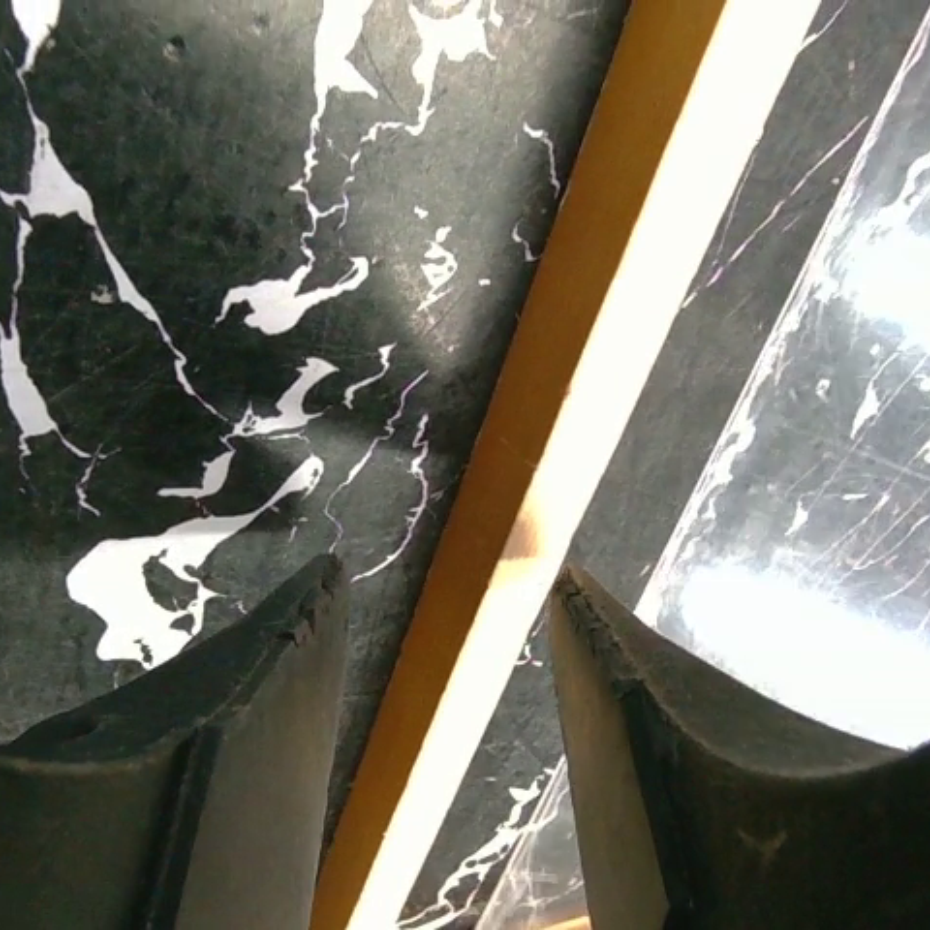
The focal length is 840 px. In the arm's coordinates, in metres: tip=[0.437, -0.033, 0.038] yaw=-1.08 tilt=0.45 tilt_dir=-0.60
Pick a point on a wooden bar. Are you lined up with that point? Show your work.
Wooden bar: pixel (706, 49)
Going straight down, the gripper lands at: (407, 506)
Gap right in the image ≈ 0.032 m
Gap up in the image ≈ 0.085 m
Image right, in the arm's axes = (cos(yaw), sin(yaw)) = (cos(-1.08), sin(-1.08)) = (0.471, -0.882)
Image up, in the arm's axes = (-sin(yaw), cos(yaw)) = (0.882, 0.471)
Move = gap right × image right + gap up × image up = 0.032 × (0.471, -0.882) + 0.085 × (0.882, 0.471) = (0.090, 0.012) m
Goal = tip + move = (0.437, -0.033) + (0.090, 0.012) = (0.527, -0.021) m
Distance to move = √(0.090² + 0.012²) = 0.091 m
Lined up (within 0.02 m)? 0.091 ≥ 0.02, so no
